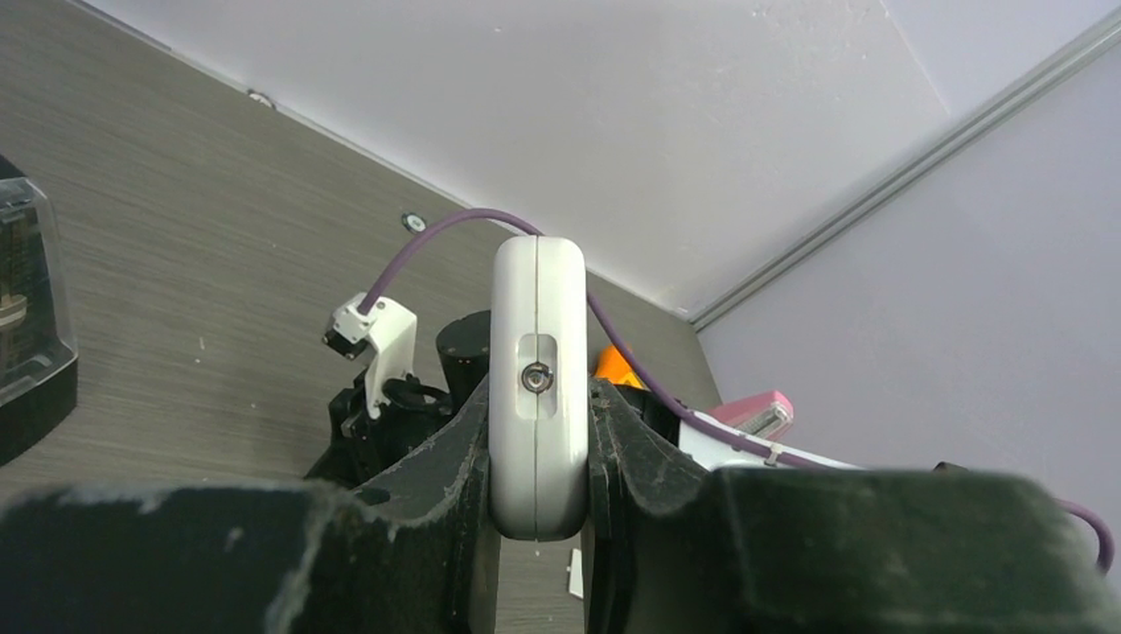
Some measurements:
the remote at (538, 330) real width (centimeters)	1.7
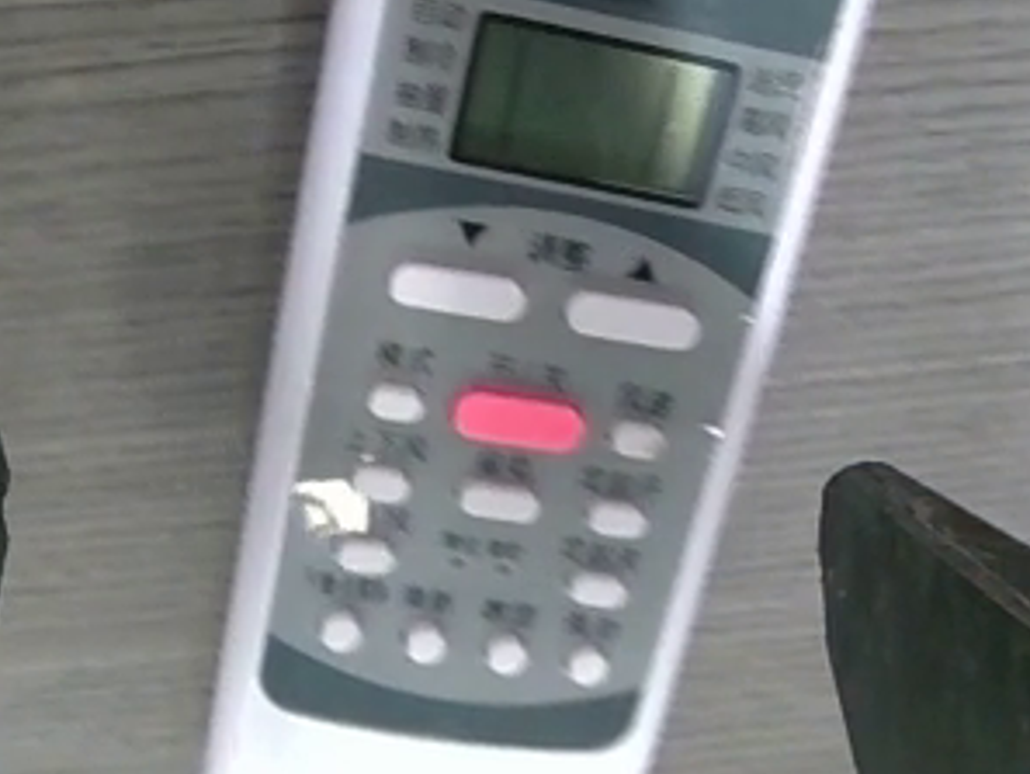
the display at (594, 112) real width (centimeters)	1.5
